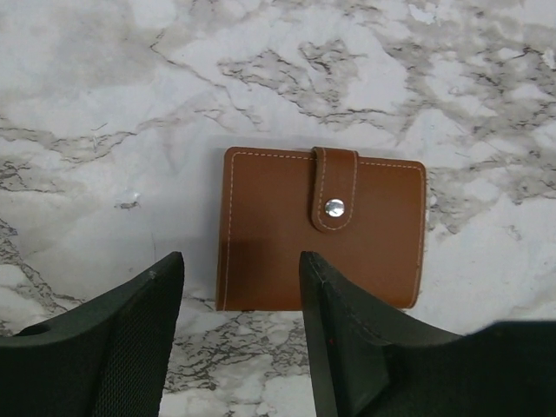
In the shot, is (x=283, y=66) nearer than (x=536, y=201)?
Yes

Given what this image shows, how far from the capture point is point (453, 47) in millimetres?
211

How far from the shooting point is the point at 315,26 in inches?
7.49

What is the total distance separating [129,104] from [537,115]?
229 millimetres

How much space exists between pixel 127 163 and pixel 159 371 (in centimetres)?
10.1

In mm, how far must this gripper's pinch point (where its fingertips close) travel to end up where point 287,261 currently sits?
35

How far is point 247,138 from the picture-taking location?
0.608 ft

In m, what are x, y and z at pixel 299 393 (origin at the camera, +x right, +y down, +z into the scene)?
(0.011, 0.101, 0.204)

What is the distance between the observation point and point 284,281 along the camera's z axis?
0.585ft

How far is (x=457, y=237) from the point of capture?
0.22 meters

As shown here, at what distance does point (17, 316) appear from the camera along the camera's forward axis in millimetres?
165

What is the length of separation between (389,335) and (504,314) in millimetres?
206

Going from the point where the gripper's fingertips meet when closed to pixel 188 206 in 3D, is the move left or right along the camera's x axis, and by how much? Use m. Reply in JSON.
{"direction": "left", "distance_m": 0.029}

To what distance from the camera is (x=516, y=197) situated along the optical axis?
229 millimetres

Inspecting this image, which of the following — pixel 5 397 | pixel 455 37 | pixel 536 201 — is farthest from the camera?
pixel 536 201

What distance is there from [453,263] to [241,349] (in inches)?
5.16

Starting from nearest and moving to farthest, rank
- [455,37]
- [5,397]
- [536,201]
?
[5,397]
[455,37]
[536,201]

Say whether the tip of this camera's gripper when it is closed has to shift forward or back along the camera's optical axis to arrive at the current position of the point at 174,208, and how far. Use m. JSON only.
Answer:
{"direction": "forward", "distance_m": 0.031}

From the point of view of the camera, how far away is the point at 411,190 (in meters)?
0.19

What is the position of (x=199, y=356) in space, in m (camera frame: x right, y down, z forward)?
(-0.040, 0.075, 0.188)

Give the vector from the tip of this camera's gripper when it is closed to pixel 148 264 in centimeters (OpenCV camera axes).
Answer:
(-4.8, 0.7, 3.0)

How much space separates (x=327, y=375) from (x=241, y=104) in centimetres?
13.2

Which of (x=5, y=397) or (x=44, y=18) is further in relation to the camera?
(x=44, y=18)

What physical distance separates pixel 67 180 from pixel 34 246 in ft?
0.11

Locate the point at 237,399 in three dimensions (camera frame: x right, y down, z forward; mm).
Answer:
(-22, 100, 195)

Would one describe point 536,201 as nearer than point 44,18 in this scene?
No

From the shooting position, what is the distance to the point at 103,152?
16.9cm
